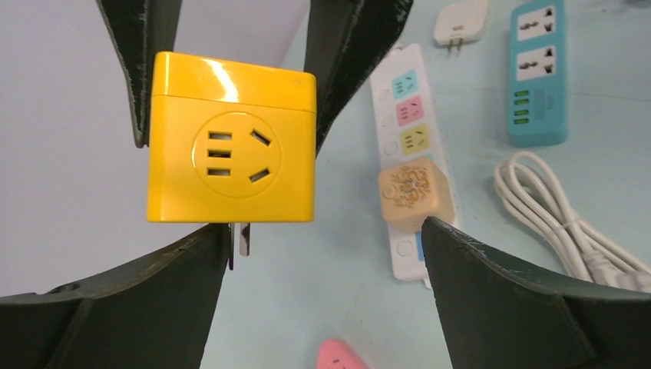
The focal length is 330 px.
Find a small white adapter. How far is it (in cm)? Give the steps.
Pixel: (460, 21)
Edge pixels: (435, 24), (485, 24)
Span in the image = 485 - 435 = 50 px
Physical span ≈ 6.6 cm
Depth = focal length × physical span / span in the image = 330 × 6.6 / 50 = 43.6 cm
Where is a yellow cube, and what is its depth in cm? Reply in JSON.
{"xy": [231, 157], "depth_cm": 11.6}
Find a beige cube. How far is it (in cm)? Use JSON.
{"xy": [411, 193], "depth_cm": 30.8}
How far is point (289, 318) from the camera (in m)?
0.46
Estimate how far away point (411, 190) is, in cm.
31.0
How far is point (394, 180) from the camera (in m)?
0.32
